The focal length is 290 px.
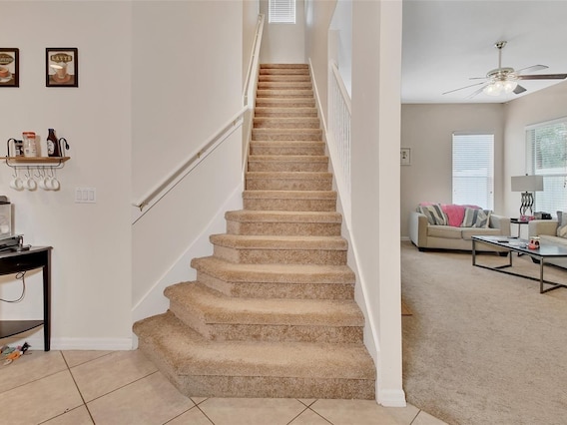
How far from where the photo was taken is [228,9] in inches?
115

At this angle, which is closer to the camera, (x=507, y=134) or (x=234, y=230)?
(x=234, y=230)

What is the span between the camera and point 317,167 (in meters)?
3.24

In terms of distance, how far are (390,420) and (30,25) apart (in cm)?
339

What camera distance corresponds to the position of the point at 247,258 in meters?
2.29

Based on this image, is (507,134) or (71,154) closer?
(71,154)

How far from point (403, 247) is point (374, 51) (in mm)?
4601

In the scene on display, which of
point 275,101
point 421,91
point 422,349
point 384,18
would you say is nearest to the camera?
point 384,18

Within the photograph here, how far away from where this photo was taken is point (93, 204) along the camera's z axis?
2141mm

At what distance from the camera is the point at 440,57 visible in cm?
416

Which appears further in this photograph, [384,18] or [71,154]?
[71,154]

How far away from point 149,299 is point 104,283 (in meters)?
0.34

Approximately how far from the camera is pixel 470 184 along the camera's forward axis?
624 cm

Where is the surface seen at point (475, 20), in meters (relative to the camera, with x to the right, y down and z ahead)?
(2.12, -2.12, 3.28)

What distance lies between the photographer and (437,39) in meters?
3.67

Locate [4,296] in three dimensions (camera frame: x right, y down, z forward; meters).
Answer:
(-2.06, 0.62, 2.14)

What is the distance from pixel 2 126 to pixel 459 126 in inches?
283

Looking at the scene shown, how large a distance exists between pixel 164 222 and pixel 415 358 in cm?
207

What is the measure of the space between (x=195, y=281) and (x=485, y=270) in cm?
387

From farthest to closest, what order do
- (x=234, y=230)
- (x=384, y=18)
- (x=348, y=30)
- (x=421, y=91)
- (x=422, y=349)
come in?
(x=421, y=91) > (x=348, y=30) > (x=234, y=230) > (x=422, y=349) > (x=384, y=18)

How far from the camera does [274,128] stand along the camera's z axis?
12.6ft

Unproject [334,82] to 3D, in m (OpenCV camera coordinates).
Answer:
(0.51, -1.29, 2.93)

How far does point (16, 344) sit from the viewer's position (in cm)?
213
